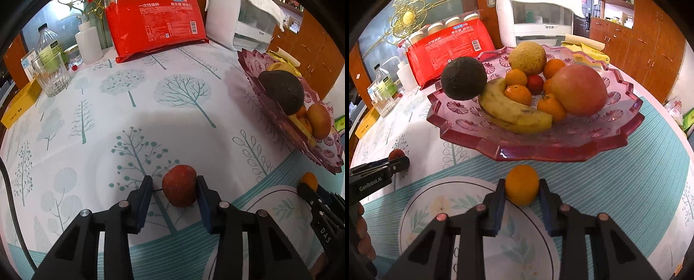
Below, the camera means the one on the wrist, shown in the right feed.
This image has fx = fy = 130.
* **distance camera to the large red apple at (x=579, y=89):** 0.12 m
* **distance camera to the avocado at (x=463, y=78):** 0.12 m
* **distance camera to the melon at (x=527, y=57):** 0.16 m
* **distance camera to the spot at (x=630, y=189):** 0.11 m
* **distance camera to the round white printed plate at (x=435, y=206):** 0.12 m
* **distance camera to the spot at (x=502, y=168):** 0.14 m
